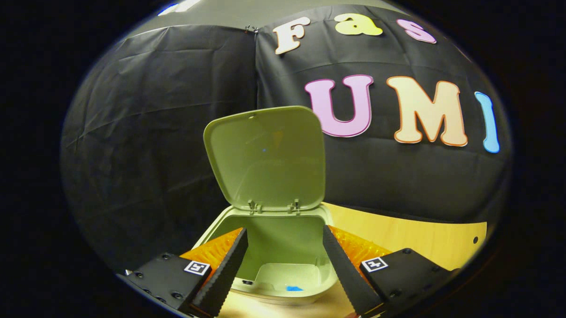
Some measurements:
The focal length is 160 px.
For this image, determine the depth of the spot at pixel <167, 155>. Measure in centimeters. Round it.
66 cm.
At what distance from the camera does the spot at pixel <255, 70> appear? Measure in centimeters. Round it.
90 cm.
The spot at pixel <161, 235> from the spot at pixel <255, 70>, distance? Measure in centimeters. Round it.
133 cm.
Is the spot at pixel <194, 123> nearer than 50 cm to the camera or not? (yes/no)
No.
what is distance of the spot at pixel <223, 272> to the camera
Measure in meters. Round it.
0.07 m.
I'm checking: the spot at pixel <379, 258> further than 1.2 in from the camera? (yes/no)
Yes.
